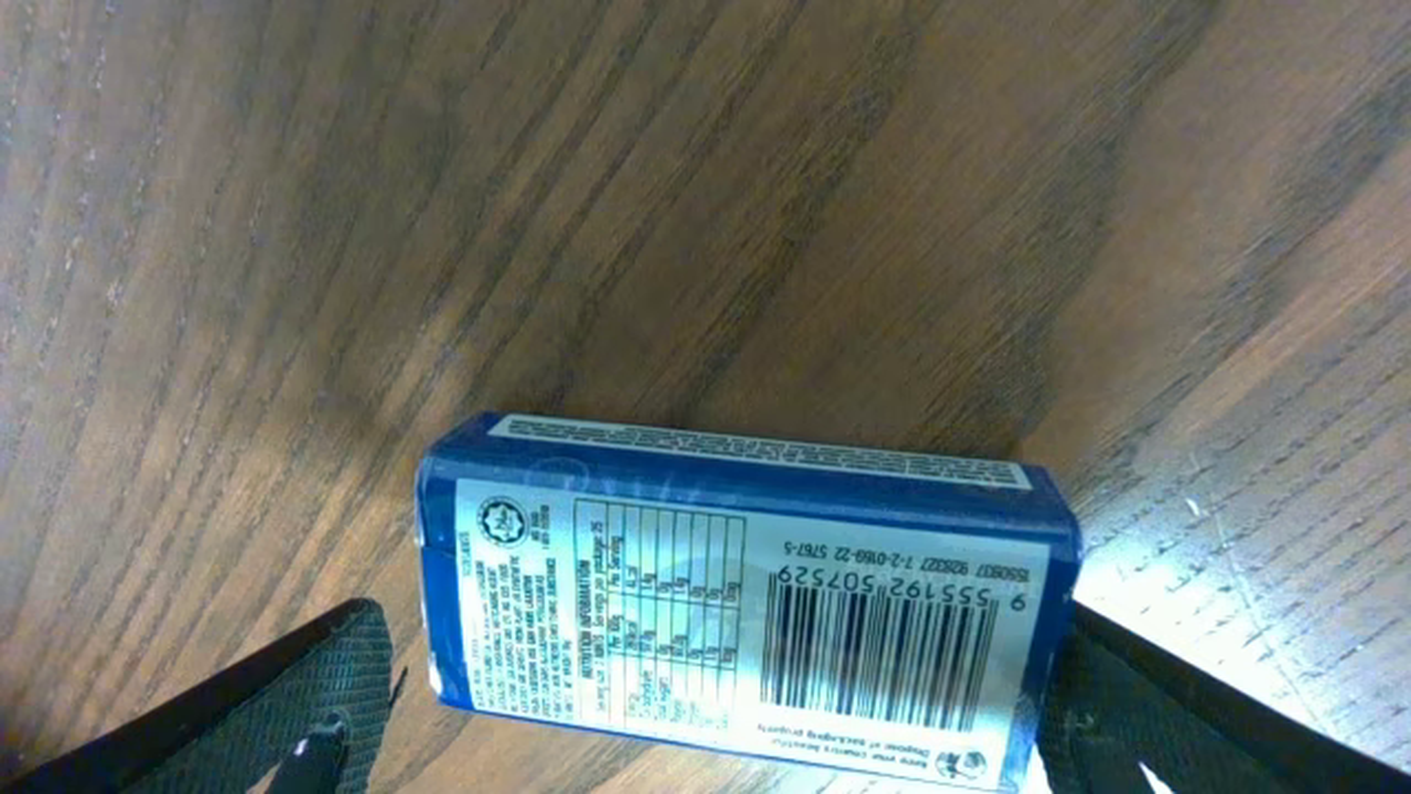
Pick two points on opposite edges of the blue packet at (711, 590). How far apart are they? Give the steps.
Actual size ≈ 7.5 cm
Edge pixels: (421, 555), (1060, 634)
Apparent size = √((1060 − 421)² + (634 − 555)²) = 644 px
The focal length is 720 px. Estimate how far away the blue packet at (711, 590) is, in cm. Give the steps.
Depth = focal length × actual size ÷ apparent size = 720 × 7.5 ÷ 644 = 8.4 cm
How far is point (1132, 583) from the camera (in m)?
0.097
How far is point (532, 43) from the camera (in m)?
0.089
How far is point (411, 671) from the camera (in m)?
0.128
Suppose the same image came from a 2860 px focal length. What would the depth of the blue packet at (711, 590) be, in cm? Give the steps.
Depth = focal length × actual size ÷ apparent size = 2860 × 7.5 ÷ 644 = 33.3 cm
